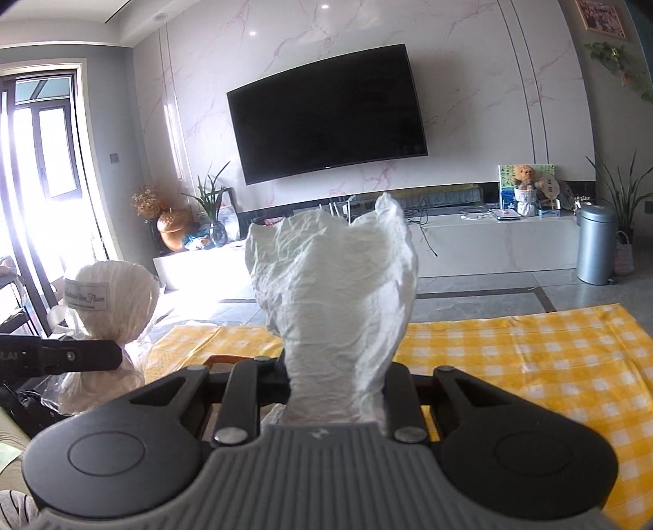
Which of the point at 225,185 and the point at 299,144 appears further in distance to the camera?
the point at 225,185

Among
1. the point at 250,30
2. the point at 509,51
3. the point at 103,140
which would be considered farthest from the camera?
the point at 103,140

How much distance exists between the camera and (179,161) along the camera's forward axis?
7.018ft

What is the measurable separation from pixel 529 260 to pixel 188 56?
2.71m

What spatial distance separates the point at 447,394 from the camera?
73mm

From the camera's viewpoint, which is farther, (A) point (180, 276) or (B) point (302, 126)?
(A) point (180, 276)

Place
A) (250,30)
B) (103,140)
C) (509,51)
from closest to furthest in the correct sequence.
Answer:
(509,51), (250,30), (103,140)

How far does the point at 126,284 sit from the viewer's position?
0.15 meters

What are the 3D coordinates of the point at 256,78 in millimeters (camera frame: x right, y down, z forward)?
(-431, -1305, 1694)

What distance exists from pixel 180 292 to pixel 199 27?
2133 mm

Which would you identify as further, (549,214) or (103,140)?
(103,140)

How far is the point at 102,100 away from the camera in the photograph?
178.7cm

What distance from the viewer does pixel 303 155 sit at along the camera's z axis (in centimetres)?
173.6

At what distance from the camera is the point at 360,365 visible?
0.09 metres

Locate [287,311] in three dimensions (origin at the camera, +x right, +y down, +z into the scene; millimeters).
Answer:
(-12, 12, 103)

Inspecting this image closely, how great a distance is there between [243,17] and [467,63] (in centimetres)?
151.3

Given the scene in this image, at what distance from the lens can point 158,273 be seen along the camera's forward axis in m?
2.33

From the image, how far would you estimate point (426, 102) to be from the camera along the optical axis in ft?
4.84

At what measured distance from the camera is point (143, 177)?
2306 millimetres

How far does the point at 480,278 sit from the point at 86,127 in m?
3.03

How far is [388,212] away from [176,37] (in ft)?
8.94

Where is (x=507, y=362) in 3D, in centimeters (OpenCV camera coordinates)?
(29.0, 13.7, 40.3)

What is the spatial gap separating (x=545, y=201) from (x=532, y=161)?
254 millimetres
